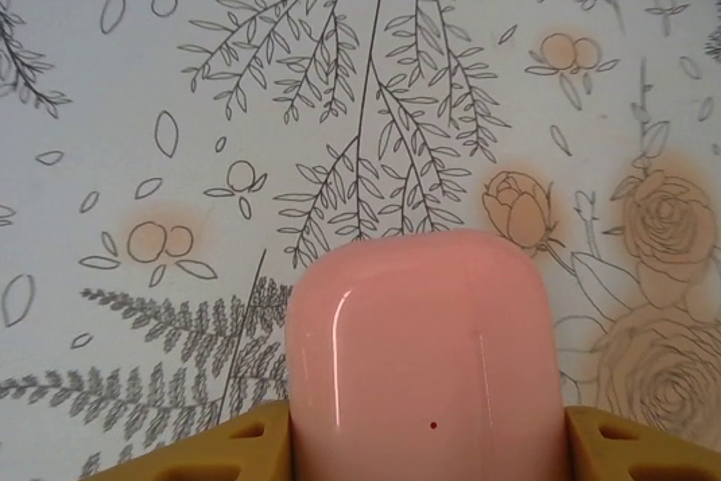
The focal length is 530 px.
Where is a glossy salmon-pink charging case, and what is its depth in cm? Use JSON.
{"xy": [429, 423], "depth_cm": 7.9}
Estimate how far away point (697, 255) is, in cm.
13.5
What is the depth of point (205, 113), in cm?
12.1
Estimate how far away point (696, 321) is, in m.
0.131
